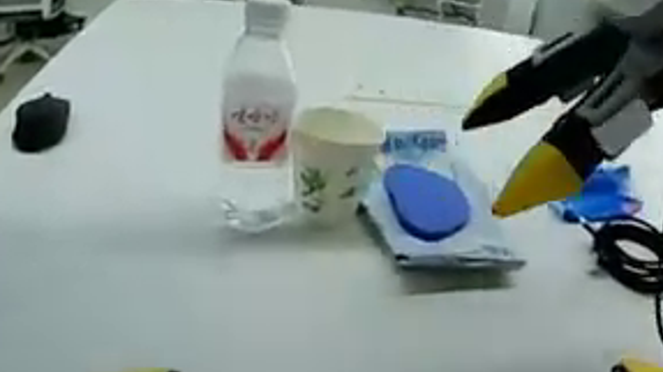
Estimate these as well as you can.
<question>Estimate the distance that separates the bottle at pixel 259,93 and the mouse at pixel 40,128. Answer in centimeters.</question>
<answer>27.7 cm.</answer>
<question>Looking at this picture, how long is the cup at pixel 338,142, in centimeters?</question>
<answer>9.3 cm.</answer>
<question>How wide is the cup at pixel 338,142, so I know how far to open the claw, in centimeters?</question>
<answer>6.2 cm.</answer>
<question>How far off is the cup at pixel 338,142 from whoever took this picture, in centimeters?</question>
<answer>35.4 cm.</answer>
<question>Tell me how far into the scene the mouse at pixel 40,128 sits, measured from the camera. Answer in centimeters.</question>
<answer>39.4 cm.</answer>
